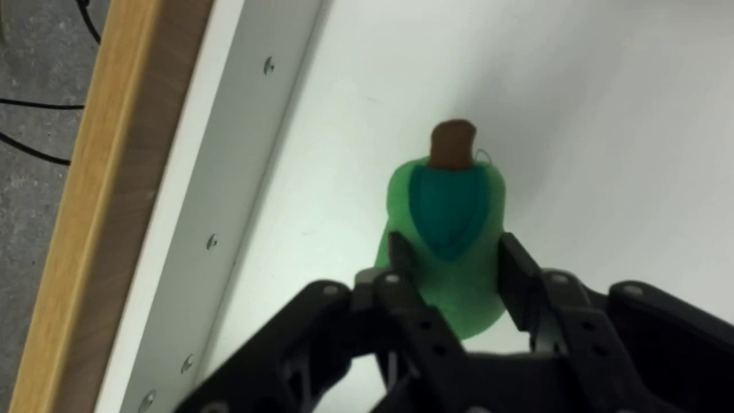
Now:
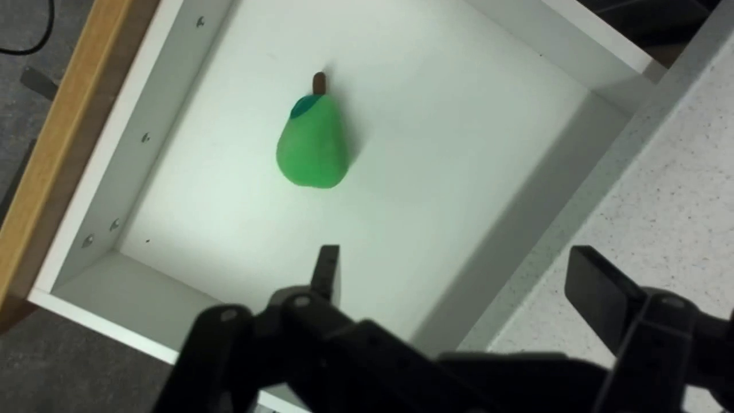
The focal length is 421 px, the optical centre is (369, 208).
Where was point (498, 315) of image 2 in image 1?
out of view
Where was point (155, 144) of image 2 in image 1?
[229, 247]
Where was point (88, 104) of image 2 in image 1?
[106, 210]
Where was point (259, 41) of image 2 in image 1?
[351, 84]
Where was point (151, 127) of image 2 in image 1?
[218, 225]
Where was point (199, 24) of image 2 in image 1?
[268, 68]
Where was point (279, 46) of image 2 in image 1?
[379, 85]
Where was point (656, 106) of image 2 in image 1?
out of view
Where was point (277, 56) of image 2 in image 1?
[378, 99]
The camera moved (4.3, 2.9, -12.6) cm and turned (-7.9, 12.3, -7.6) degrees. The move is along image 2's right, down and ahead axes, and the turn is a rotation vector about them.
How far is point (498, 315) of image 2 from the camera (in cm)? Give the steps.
Same point in image 1: out of view, so can't triangulate
Estimated depth: about 28.3 cm
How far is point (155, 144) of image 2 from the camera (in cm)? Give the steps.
Same point in image 1: (229, 247)
Lens distortion: small
Without the rotation = (229, 247) rotated by (7.9, -12.3, 7.6) degrees = (119, 163)
Disparity in x = 119 - 155 = -36 px
Pixels from centre = 119 - 369 = -250 px
Depth = (focal length * move right - pixels from centre * move ahead) / disparity = (421 * 4.3 - (-250) * (-12.6)) / (-36) = (1810.3 - 3150) / (-36) = -1339.7 / (-36) = 37.2 cm
